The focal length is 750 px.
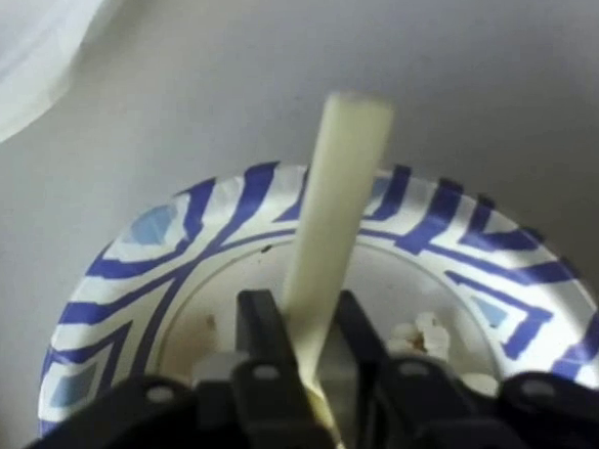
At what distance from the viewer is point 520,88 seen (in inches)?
8.27

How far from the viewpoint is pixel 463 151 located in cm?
21.3

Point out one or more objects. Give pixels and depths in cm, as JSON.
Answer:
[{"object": "white spoon", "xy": [338, 178], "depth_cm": 13.9}]

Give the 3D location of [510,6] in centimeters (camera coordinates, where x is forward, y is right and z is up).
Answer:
(20.6, 5.2, 5.5)

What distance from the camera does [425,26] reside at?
8.18 inches

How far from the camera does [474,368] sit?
21.0 centimetres

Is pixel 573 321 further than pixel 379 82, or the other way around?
pixel 379 82

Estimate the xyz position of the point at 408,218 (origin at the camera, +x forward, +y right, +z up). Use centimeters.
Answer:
(17.6, 2.4, 0.1)

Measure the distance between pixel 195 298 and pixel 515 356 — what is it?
0.271 feet

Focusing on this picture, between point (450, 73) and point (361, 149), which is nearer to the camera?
point (361, 149)

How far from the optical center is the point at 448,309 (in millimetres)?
208

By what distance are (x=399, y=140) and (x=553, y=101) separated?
1.53 inches

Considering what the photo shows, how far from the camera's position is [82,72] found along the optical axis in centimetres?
21.1

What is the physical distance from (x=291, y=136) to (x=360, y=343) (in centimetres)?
8.3

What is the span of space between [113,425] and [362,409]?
5.2cm

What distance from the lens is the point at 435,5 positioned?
0.678ft

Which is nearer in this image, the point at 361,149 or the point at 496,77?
the point at 361,149

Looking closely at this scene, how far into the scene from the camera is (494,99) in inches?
8.30
